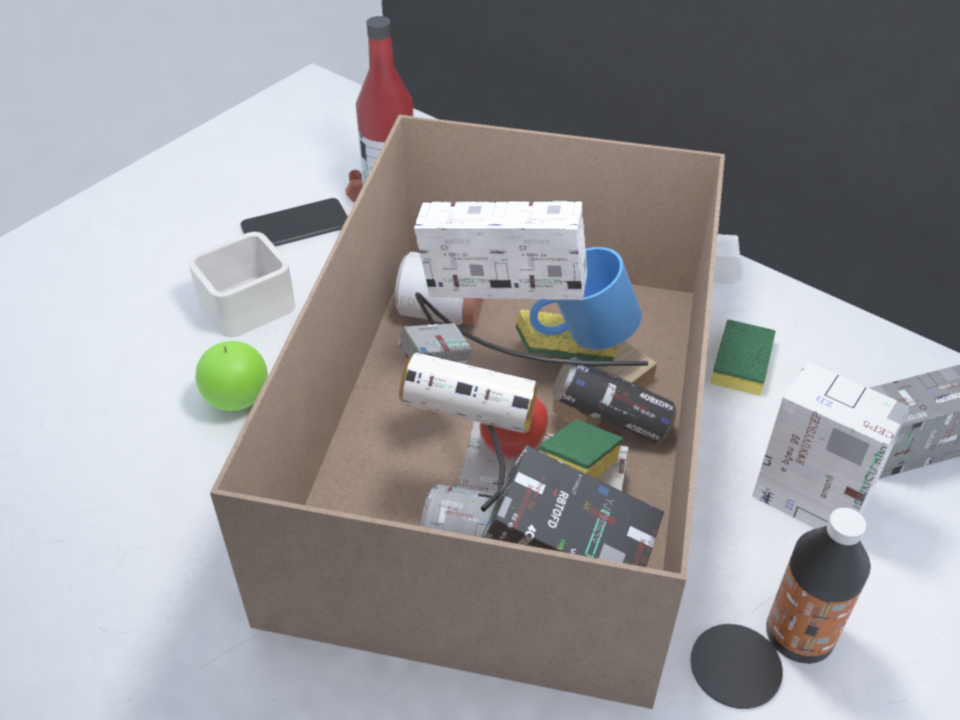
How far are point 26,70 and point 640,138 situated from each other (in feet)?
7.575

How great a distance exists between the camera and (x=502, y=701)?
0.975m

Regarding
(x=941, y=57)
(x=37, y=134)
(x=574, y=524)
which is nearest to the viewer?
(x=574, y=524)

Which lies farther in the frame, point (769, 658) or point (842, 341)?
point (842, 341)

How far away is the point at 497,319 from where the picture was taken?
4.401 ft

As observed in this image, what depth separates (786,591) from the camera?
0.962 meters

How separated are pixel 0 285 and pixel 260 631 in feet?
2.205

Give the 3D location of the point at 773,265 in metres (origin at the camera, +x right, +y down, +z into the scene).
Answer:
(0.472, -0.152, 1.663)

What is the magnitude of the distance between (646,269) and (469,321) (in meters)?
0.253

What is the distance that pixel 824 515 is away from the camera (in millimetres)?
1093

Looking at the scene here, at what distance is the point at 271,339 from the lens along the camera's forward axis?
1319 mm

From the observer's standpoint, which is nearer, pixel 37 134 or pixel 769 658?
pixel 769 658

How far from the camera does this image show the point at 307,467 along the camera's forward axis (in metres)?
1.120

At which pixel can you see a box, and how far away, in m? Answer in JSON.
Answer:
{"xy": [503, 249], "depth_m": 1.100}

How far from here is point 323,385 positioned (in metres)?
1.131

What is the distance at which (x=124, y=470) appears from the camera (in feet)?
3.836

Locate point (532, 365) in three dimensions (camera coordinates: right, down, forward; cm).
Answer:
(6.5, 0.7, 128.3)

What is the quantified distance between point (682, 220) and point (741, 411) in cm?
25.2
